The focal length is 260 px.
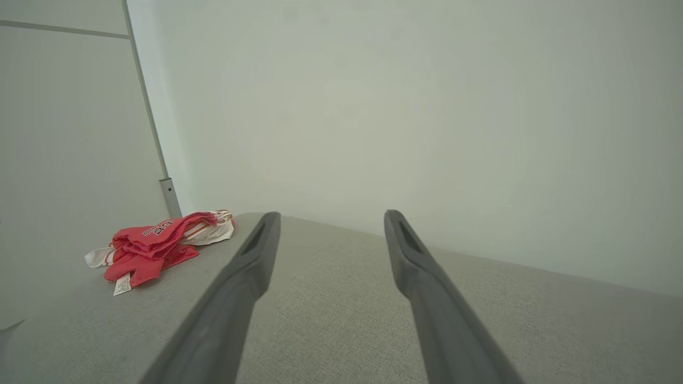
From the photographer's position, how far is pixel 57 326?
0.34 metres

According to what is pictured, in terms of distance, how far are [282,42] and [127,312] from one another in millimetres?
687

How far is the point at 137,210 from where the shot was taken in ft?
3.27

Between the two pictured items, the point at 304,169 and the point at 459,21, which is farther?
the point at 304,169

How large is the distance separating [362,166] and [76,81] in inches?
37.58

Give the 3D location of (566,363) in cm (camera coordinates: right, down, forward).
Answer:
(20.8, 13.9, 22.9)

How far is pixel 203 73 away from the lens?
878 millimetres

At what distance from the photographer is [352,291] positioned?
34.3 centimetres

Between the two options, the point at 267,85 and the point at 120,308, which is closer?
the point at 120,308

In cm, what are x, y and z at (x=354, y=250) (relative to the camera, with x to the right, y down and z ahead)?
(2.1, 6.4, 45.0)

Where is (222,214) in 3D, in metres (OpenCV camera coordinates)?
(-0.246, 0.003, 0.538)

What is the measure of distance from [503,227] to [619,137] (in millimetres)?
231

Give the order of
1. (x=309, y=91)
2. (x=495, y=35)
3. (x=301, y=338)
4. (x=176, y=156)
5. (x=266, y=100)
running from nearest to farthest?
(x=301, y=338) → (x=495, y=35) → (x=309, y=91) → (x=266, y=100) → (x=176, y=156)

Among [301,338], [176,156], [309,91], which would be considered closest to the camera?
[301,338]

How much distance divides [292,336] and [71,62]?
3.640 feet

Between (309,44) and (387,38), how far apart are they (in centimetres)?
20.6

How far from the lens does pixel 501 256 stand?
546mm

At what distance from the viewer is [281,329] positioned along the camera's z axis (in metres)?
0.29

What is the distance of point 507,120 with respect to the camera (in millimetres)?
470

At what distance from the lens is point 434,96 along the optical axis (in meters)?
0.53

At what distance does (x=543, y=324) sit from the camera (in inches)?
10.86

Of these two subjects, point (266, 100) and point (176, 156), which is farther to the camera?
point (176, 156)

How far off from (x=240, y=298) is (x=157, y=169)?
1210mm
